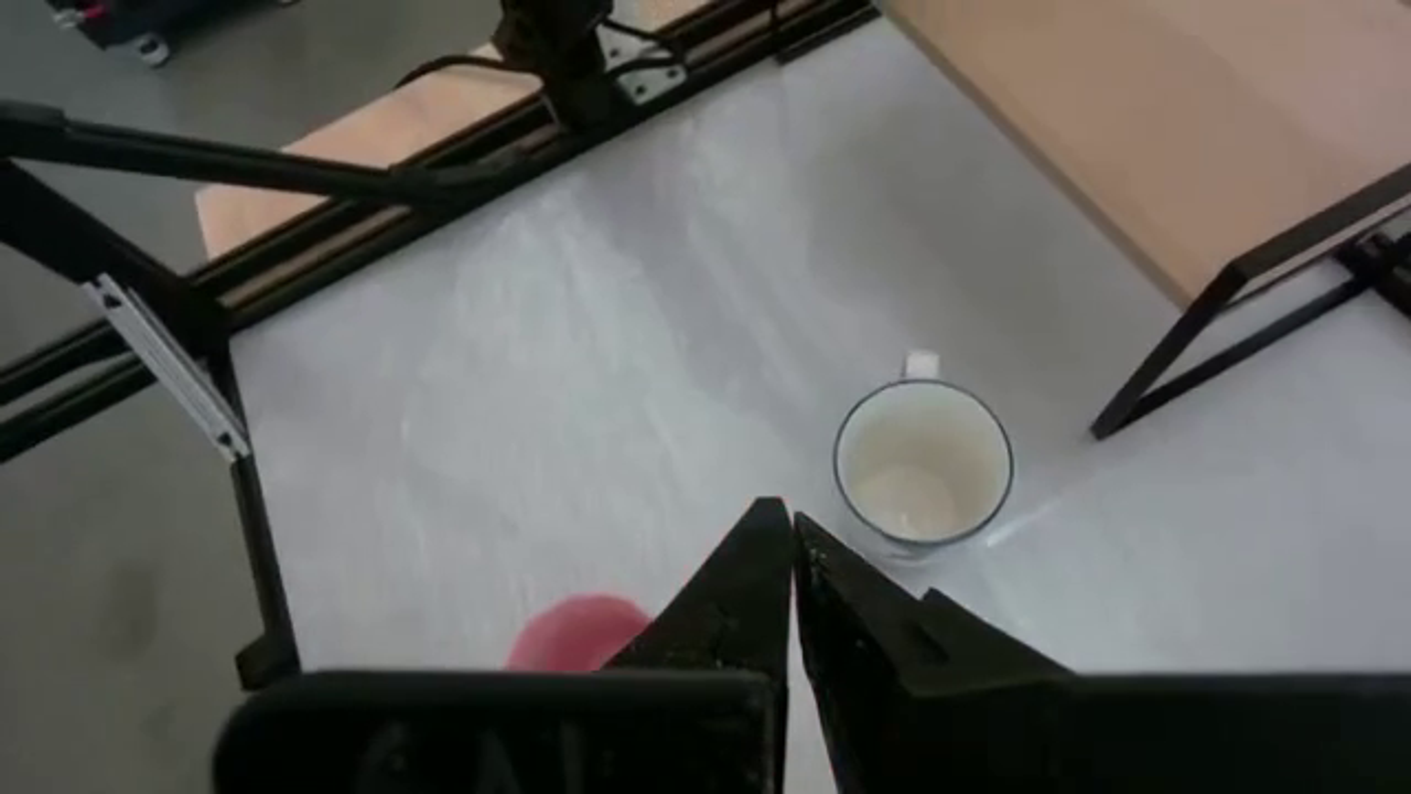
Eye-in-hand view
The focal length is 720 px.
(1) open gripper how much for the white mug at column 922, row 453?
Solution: About 82 millimetres, judging by the image.
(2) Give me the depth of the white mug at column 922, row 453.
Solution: Roughly 350 millimetres.
